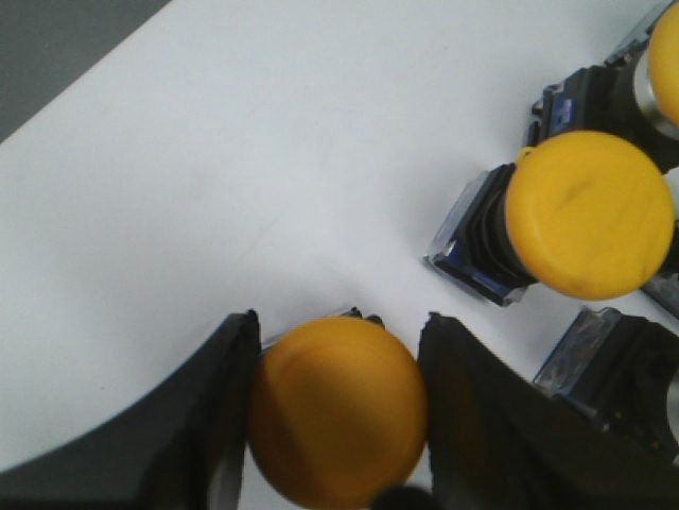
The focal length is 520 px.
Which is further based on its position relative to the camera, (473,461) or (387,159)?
(387,159)

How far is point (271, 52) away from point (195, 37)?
1.08 inches

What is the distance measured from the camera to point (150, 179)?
181mm

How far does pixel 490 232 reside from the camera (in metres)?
0.147

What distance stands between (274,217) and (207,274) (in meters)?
0.030

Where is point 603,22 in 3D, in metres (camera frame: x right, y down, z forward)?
(0.103, -0.081, 0.205)

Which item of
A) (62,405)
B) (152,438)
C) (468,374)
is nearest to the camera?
(152,438)

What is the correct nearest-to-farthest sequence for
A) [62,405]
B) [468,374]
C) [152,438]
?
[152,438], [468,374], [62,405]

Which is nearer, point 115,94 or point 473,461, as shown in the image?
point 473,461

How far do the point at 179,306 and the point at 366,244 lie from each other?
68 mm

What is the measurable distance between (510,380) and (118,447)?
0.063 metres

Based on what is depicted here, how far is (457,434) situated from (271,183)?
113 millimetres

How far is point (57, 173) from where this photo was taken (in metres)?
0.179

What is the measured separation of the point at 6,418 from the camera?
0.550ft

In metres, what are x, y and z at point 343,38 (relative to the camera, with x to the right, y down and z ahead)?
(0.001, -0.071, 0.194)

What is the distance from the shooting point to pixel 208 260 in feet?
0.590

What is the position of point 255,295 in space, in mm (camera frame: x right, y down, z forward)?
(-29, 22, 180)

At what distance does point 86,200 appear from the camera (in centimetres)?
17.8

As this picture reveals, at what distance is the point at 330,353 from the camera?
0.108 metres

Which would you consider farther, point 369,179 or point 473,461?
point 369,179

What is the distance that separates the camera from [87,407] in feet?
0.559

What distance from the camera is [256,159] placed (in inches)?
7.31

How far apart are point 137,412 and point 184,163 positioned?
11.9 cm
